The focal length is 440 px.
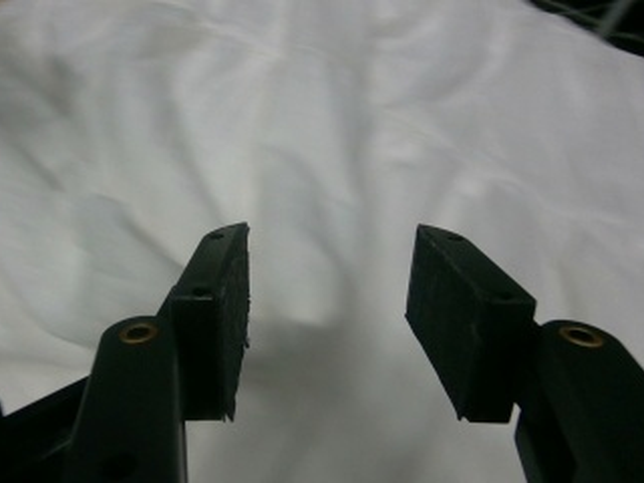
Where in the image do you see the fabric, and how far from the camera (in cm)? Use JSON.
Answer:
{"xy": [365, 121], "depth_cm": 30.9}

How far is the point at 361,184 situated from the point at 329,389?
130 millimetres

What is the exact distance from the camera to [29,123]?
0.259 metres

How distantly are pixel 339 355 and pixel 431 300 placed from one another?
115mm

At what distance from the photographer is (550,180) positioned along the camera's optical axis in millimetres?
304

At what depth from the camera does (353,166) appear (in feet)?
0.916

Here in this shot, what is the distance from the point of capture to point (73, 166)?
0.244m

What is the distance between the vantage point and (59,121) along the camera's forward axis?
0.865ft

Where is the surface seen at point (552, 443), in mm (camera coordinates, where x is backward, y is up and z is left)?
(-67, -30, -34)

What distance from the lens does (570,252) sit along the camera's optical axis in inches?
10.46

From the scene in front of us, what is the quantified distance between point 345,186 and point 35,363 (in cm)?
18.4

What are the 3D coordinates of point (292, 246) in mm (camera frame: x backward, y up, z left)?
(-234, -3, 16)

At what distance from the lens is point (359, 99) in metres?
0.325

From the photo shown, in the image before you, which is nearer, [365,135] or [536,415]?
[536,415]

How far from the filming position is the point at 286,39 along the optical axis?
0.364 metres

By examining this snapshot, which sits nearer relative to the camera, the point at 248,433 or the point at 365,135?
the point at 248,433

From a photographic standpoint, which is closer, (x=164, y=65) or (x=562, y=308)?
(x=562, y=308)

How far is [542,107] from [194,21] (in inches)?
11.48
